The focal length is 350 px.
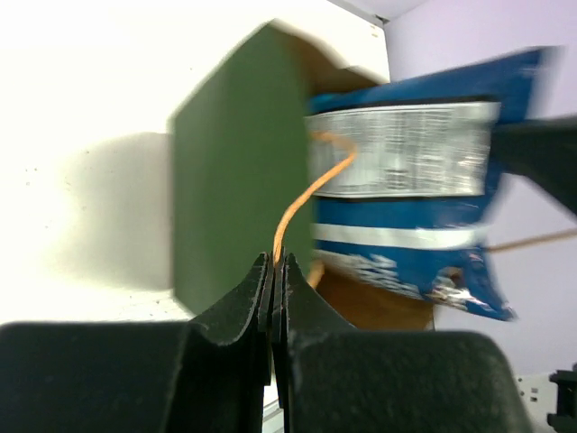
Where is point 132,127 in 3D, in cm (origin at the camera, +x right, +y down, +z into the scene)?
(-19.2, -10.9, 41.4)

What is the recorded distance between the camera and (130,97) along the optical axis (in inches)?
16.34

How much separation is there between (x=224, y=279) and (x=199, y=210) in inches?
2.19

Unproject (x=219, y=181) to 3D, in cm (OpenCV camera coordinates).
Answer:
(-5.0, -2.5, 23.5)

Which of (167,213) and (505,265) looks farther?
(505,265)

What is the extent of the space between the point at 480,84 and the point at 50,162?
387 mm

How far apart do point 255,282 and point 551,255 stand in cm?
76.9

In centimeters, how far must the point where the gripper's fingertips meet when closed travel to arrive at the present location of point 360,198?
9.1

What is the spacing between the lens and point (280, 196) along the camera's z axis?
201 millimetres

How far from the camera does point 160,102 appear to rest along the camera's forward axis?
440 mm

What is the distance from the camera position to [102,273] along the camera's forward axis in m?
0.377

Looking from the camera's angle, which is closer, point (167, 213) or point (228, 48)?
point (167, 213)

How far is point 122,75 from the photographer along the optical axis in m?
0.411

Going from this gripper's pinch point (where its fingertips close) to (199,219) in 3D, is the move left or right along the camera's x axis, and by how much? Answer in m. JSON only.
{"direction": "left", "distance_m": 0.061}

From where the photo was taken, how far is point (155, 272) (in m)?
0.417

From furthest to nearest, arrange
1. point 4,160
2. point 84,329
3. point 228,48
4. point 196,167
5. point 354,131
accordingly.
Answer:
point 228,48 → point 4,160 → point 196,167 → point 354,131 → point 84,329

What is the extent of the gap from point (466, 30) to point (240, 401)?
913 mm

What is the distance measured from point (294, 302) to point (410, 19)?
94.9cm

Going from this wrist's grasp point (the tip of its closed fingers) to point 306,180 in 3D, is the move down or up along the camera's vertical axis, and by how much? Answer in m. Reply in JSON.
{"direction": "up", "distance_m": 0.046}

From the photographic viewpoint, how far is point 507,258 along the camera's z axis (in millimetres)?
736

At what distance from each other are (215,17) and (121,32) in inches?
5.94

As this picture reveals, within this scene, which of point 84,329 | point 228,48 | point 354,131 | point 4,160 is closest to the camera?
point 84,329

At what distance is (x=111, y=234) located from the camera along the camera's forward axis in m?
0.387

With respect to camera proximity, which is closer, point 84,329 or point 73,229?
point 84,329

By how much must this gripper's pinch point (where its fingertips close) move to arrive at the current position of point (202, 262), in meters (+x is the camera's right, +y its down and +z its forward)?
(-0.060, 0.008, 0.112)

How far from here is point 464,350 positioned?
0.034 metres

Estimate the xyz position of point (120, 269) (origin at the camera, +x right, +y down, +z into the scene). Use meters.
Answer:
(-0.195, 0.056, 0.391)
